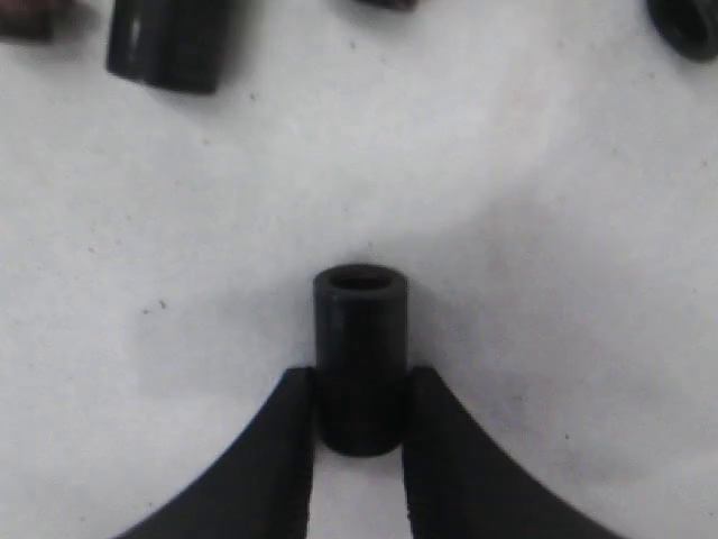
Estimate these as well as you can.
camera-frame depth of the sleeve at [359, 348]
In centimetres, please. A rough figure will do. 10 centimetres
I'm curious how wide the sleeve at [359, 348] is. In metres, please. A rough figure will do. 0.02 metres
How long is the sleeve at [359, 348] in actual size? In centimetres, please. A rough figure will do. 4 centimetres
